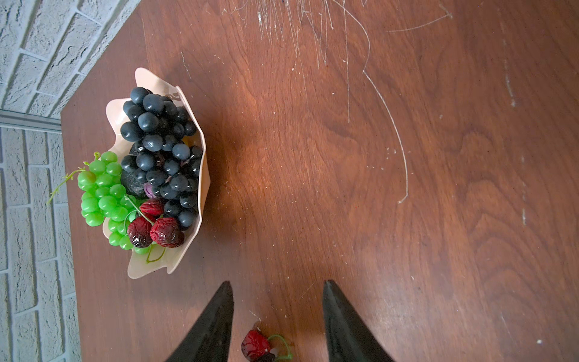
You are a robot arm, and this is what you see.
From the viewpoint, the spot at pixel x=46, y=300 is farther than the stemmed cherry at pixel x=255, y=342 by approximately 14.4in.
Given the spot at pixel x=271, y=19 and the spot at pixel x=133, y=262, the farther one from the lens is the spot at pixel x=133, y=262.
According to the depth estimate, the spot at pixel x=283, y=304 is 9.1in from the camera.
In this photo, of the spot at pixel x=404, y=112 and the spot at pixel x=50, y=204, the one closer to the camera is the spot at pixel x=404, y=112.
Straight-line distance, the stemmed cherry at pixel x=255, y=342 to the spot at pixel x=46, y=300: 30.1in.
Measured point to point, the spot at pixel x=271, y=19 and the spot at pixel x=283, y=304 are 12.2in apart.
